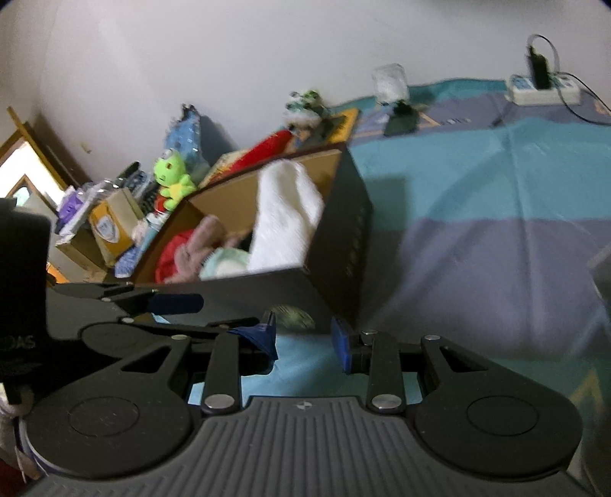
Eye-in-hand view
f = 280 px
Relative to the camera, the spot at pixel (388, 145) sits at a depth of 49 cm.
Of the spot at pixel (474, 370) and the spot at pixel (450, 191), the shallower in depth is the spot at pixel (474, 370).
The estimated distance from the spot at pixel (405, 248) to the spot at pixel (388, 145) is 27 cm.
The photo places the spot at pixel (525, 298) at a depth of 20 cm.
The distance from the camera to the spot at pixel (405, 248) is 31 cm.
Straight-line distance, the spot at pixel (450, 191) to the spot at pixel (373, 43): 43 cm.
